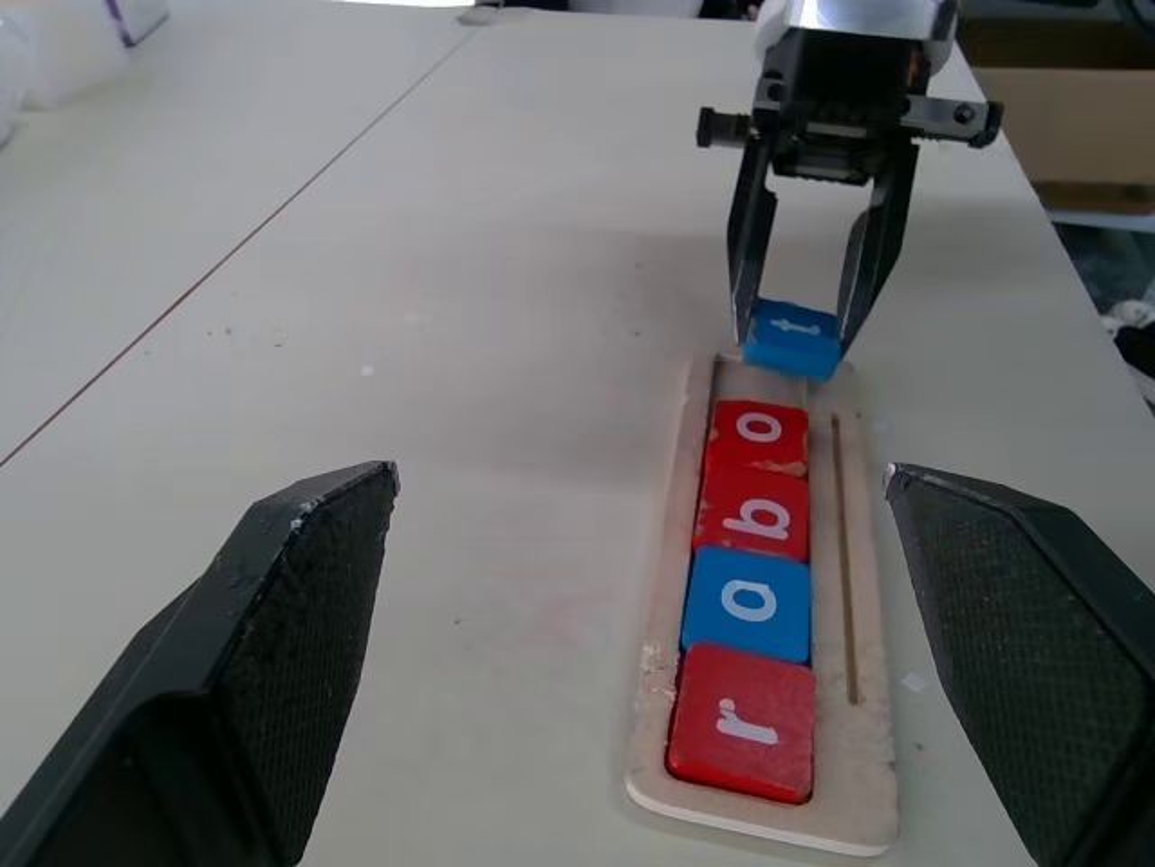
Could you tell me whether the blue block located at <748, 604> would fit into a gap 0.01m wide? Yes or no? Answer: No.
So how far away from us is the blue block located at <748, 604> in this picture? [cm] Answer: ~18.4cm.
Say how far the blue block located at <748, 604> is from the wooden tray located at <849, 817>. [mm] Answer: ~53mm.
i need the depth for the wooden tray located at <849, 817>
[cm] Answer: ~15.1cm.
